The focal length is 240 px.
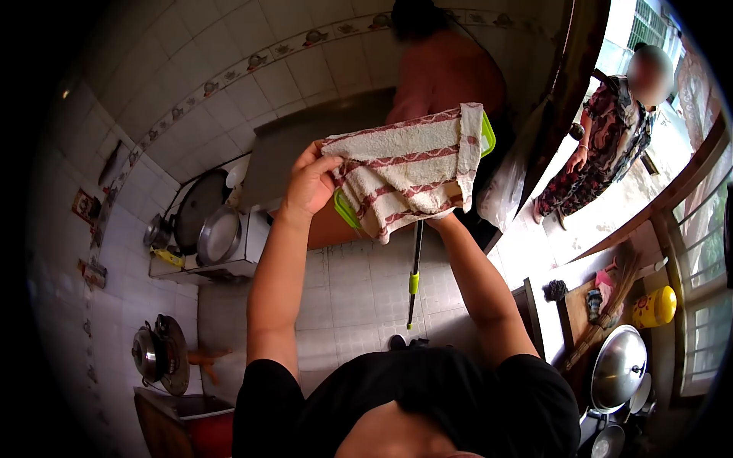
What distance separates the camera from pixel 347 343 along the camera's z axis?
143.8 cm

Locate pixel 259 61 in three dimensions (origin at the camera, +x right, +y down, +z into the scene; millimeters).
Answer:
(-687, -941, 868)

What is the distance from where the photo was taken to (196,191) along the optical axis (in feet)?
4.49

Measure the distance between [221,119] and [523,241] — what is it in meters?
2.25

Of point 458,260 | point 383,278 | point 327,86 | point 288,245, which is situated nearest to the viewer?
point 288,245

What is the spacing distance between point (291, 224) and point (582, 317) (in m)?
0.91

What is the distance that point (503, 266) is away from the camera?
1475mm

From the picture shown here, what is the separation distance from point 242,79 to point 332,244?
131.2cm

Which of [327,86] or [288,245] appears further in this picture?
[327,86]

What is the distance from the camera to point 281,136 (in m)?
1.43

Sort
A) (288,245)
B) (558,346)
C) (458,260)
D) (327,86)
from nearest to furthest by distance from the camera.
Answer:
(288,245) < (458,260) < (558,346) < (327,86)

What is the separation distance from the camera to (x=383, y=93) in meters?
1.66

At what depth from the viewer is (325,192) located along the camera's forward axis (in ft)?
1.14

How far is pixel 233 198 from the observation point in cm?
116.4

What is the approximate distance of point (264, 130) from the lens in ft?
4.32

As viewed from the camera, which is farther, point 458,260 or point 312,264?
point 312,264

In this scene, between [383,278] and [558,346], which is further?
[383,278]

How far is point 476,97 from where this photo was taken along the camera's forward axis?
631mm

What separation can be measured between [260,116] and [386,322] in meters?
1.56

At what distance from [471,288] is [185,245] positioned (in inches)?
69.04

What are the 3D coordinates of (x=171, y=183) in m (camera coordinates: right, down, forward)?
(-1.965, -0.471, 1.433)

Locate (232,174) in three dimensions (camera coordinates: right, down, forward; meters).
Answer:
(-1.000, -0.392, 1.257)

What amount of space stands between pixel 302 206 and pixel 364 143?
0.419 ft
